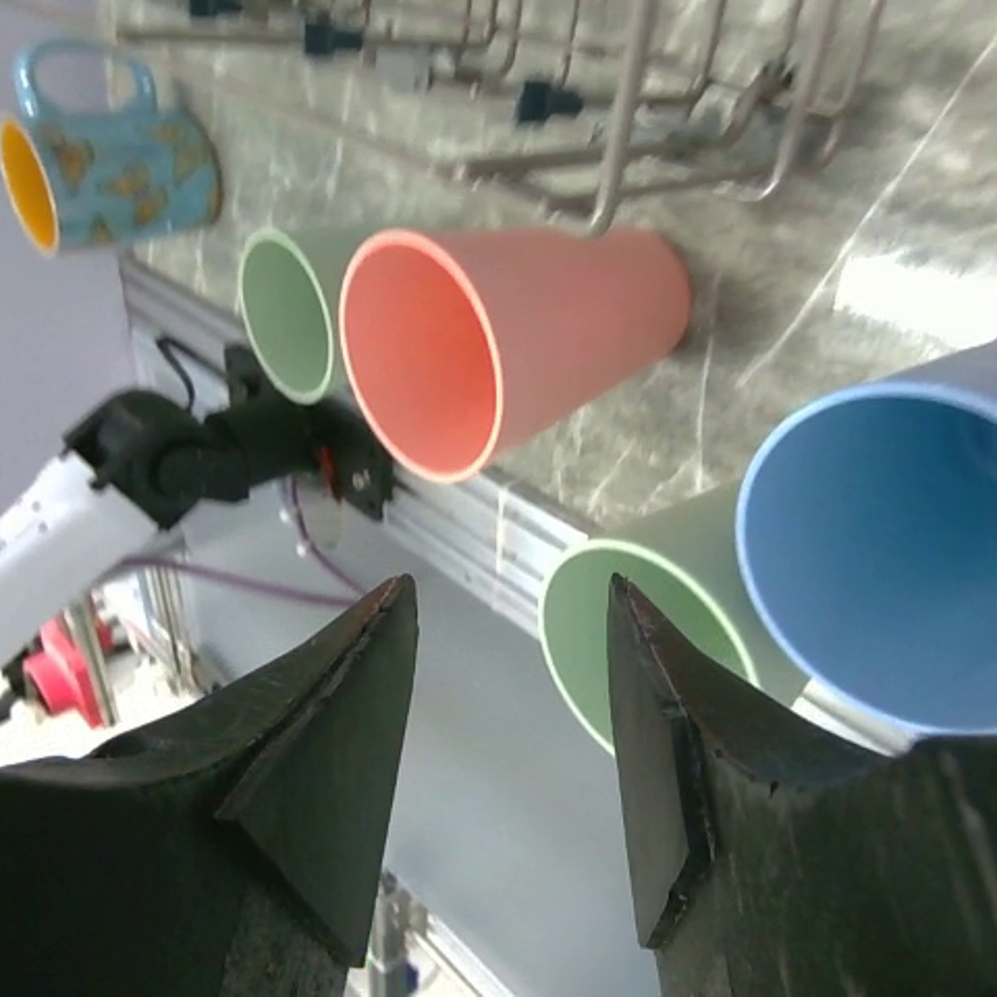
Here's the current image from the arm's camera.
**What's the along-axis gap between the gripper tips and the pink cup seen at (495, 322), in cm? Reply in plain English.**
Along the gripper's pointing direction, the pink cup seen at (495, 322) lies ahead of the fingertips by 12.1cm.

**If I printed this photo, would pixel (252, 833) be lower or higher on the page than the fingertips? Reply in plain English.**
In the photo, pixel (252, 833) appears lower than the fingertips.

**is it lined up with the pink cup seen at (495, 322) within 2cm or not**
No.

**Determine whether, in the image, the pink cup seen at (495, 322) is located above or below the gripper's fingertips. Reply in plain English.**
In the image, the pink cup seen at (495, 322) is above the gripper's fingertips.

